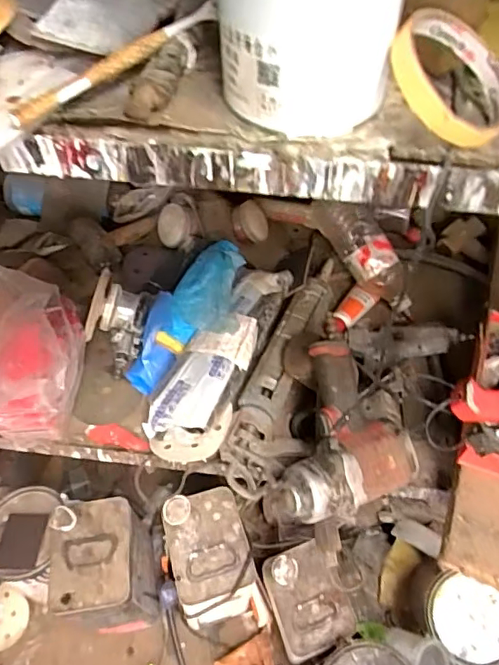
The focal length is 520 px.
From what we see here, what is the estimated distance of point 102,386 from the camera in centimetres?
78.1

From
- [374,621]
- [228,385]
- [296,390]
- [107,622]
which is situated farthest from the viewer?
[374,621]

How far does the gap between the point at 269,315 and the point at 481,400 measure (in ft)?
1.039

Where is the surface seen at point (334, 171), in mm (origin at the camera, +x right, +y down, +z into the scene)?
(51, -98, 310)

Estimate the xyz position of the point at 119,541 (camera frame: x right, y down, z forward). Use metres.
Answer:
(-0.210, 0.339, 0.859)

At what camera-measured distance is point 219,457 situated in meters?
0.683

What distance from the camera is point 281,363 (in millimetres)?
730

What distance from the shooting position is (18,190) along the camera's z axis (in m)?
0.988

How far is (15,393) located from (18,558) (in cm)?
47.2

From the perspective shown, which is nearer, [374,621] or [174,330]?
[174,330]

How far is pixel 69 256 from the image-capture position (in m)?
0.926

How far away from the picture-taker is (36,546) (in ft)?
3.073

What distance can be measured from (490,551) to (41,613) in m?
0.900

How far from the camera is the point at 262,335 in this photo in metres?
0.782

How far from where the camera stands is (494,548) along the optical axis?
580 millimetres

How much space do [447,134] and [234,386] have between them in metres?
0.482

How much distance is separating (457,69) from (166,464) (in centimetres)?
56.1

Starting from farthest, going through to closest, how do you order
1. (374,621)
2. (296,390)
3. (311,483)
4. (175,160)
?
(374,621), (296,390), (311,483), (175,160)

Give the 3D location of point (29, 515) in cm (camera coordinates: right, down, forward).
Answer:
(-40.3, 33.5, 97.3)

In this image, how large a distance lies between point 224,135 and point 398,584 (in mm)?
1005

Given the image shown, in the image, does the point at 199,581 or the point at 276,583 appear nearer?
the point at 199,581

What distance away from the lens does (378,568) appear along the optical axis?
106.3 cm

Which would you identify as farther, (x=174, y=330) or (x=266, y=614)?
(x=266, y=614)
